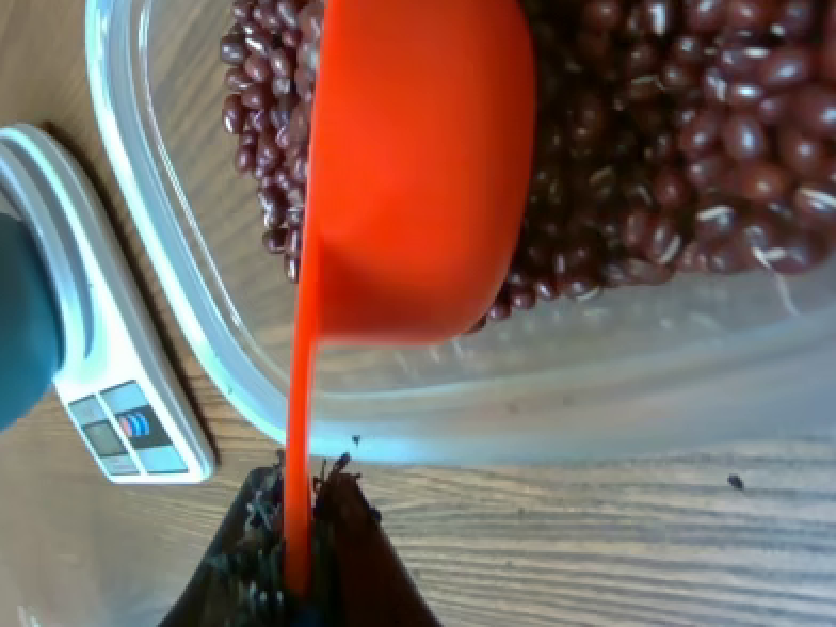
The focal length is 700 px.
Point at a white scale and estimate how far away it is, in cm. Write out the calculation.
Position in the image: (118, 387)
Edge pixels: (3, 128), (161, 483)
Apparent span = √((161 - 3)² + (483 - 128)²) = 389 px
True span ≈ 21.2 cm
Depth = focal length × true span / apparent span = 700 × 21.2 / 389 = 38.1 cm
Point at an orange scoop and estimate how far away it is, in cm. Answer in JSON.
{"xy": [425, 92], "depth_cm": 9.3}
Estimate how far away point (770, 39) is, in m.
0.091
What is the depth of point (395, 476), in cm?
24.8
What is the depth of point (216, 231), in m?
0.289
